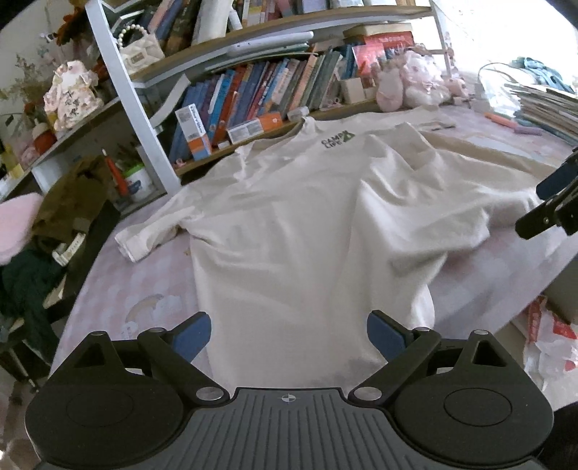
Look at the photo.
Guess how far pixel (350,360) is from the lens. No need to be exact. 17 centimeters.
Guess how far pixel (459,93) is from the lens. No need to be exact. 57 centimeters.
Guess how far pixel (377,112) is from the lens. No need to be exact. 69 centimeters.
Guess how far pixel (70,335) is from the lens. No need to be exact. 30 centimeters.
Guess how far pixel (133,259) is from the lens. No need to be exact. 39 centimeters.
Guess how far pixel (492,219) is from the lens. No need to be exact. 21 centimeters.
